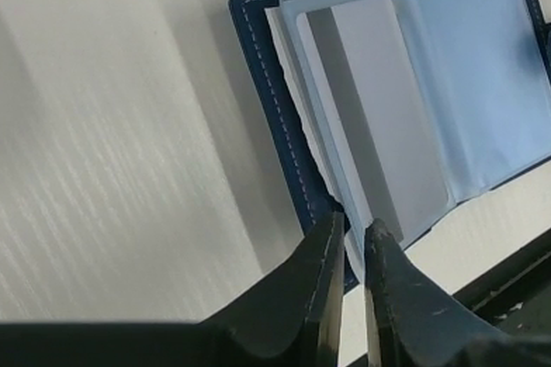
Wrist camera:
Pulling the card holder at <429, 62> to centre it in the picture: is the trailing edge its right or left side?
Right.
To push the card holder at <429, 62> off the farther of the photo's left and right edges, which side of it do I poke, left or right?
Right.
